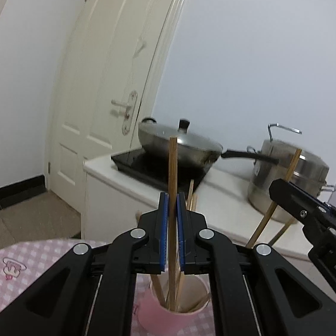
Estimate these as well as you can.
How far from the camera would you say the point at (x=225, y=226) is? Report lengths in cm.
43.9cm
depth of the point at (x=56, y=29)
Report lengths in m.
0.936m
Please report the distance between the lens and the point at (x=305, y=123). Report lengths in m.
0.677m
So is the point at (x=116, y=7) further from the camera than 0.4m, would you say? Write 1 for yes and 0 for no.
1
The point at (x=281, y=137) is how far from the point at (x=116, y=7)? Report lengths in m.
1.295m
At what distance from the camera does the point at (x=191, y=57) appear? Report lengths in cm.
80.0cm
